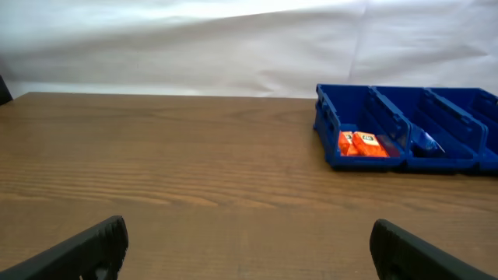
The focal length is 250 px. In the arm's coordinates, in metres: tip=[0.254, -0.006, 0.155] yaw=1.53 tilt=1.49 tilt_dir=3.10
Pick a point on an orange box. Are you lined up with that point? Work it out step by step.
Orange box: pixel (366, 142)
Where the gripper would land if lowered vertically: below the picture
Error right in the picture ≈ 0.171 m
Error up in the picture ≈ 0.271 m
Picture right, in the arm's axes = (cos(yaw), sin(yaw)) = (cos(1.53), sin(1.53)) = (0.041, 0.999)
Picture up, in the arm's axes = (-sin(yaw), cos(yaw)) = (-0.999, 0.041)
Move = error right × picture right + error up × picture up = 0.171 × (0.041, 0.999) + 0.271 × (-0.999, 0.041) = (-0.264, 0.182) m
New position = tip + move = (0.254, -0.006) + (-0.264, 0.182) = (-0.010, 0.176) m
Distance to move = √((-0.264)² + 0.182²) = 0.321 m
Lined up (within 0.02 m)? 0.321 ≥ 0.02, so no
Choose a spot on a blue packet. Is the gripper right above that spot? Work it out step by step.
Blue packet: pixel (426, 148)
Where the gripper would land if lowered vertically: below the picture
Error right in the picture ≈ 0.262 m
Error up in the picture ≈ 0.272 m
Picture right, in the arm's axes = (cos(yaw), sin(yaw)) = (cos(1.53), sin(1.53)) = (0.041, 0.999)
Picture up, in the arm's axes = (-sin(yaw), cos(yaw)) = (-0.999, 0.041)
Move = error right × picture right + error up × picture up = 0.262 × (0.041, 0.999) + 0.272 × (-0.999, 0.041) = (-0.261, 0.273) m
New position = tip + move = (0.254, -0.006) + (-0.261, 0.273) = (-0.007, 0.267) m
Distance to move = √((-0.261)² + 0.273²) = 0.378 m
Lined up (within 0.02 m)? 0.378 ≥ 0.02, so no
